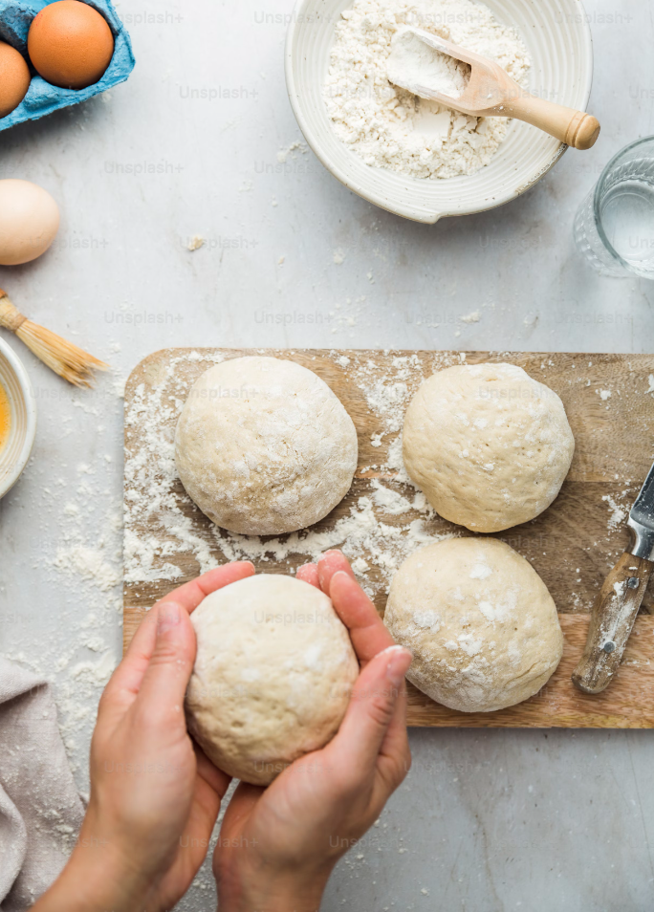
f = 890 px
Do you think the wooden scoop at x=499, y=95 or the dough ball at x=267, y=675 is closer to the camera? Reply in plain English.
In the depth comparison of the wooden scoop at x=499, y=95 and the dough ball at x=267, y=675, the closer one is the dough ball.
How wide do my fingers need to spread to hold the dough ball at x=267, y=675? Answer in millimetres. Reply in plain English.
The width across the dough ball at x=267, y=675 works out to 79 mm.
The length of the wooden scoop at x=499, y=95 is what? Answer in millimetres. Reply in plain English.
The estimate for the length of the wooden scoop at x=499, y=95 is 132 mm.
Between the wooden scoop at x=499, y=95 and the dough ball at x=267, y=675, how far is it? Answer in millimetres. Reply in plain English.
Straight-line distance, the dough ball at x=267, y=675 to the wooden scoop at x=499, y=95: 357 mm.
